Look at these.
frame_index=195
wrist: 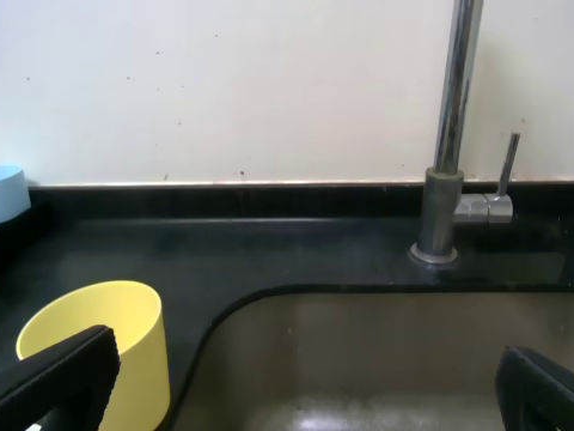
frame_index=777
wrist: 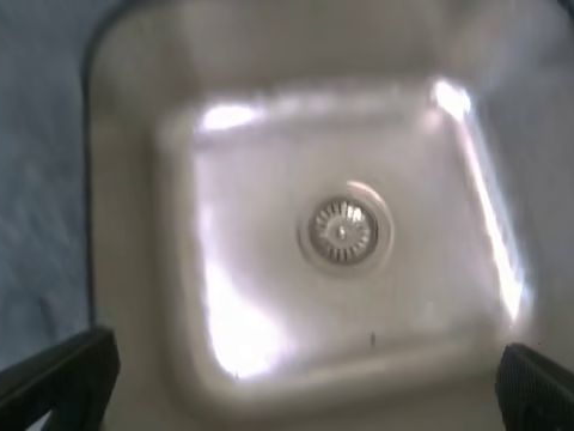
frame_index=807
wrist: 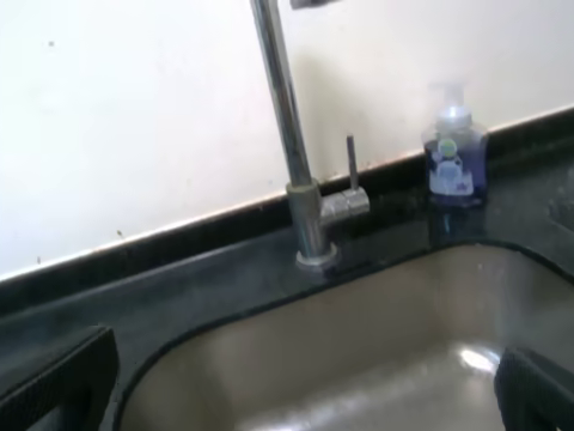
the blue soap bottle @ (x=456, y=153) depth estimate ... 52.2cm
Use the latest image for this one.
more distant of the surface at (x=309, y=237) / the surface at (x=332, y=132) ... the surface at (x=332, y=132)
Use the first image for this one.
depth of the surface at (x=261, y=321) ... 38.2cm
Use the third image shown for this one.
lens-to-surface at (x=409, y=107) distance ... 58.8cm
